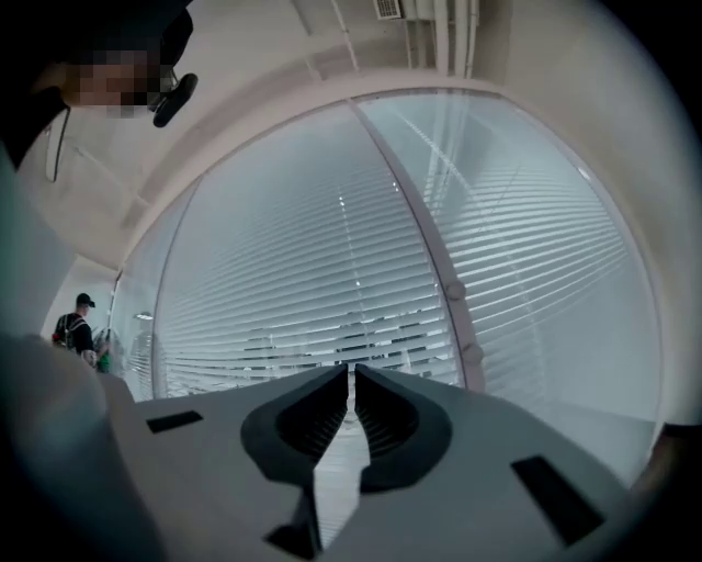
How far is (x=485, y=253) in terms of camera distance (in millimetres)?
262

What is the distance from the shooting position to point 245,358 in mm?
308

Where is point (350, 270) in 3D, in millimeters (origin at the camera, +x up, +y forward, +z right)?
(23, 314, -2)

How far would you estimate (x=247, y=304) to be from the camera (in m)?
0.34

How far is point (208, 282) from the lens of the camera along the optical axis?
1.321 ft

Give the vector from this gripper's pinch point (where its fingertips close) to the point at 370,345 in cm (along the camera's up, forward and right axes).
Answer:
(-5.0, 15.7, 3.8)

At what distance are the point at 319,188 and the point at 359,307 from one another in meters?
0.33

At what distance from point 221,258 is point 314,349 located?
0.40 meters

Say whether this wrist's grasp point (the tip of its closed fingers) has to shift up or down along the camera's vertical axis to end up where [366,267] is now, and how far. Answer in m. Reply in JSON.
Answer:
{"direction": "up", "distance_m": 0.082}

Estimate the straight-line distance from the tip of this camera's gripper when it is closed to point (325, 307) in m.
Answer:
0.20

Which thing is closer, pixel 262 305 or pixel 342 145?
pixel 262 305

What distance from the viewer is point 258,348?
1.008ft

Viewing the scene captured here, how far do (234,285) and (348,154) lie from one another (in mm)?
490

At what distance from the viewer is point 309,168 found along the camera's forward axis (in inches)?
17.35

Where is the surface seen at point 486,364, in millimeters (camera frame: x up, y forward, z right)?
(-129, 201, 211)

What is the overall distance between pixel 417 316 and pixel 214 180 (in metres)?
1.11

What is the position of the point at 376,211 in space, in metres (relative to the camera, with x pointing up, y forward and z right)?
(0.154, 0.339, 0.055)

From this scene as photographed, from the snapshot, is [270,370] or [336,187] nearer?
[270,370]

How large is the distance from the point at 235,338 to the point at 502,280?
22.35 inches

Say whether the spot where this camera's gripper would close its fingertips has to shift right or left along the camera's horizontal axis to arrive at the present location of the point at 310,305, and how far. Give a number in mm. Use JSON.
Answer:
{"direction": "left", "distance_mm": 70}

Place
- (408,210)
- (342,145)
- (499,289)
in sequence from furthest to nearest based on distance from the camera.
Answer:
(342,145) > (408,210) > (499,289)

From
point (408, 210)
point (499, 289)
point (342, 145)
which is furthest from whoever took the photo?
point (342, 145)

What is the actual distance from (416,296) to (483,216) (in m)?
0.23

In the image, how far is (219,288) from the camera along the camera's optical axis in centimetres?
38.2

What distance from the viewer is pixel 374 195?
1.156ft

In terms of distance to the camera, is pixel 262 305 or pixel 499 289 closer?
pixel 499 289

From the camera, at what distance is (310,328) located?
0.969ft
